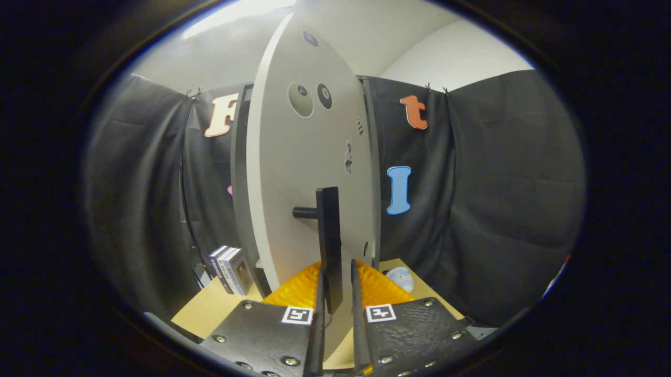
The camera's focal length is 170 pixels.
Work out how far pixel column 388, row 81 is from the small striped box @ column 230, row 269. Answer in inches. Just the number. Answer: 56.1
What's the depth of the small striped box @ column 230, row 269 in this frame? Answer in inches. Just the number. Answer: 21.8
Let me check the distance from pixel column 423, row 166 to pixel column 397, row 200. Answer in inches. Just the number. Answer: 11.4
Estimate the depth separation of pixel column 397, row 200 relative to pixel column 371, row 295. Answer in inches. Just the number. Answer: 33.3
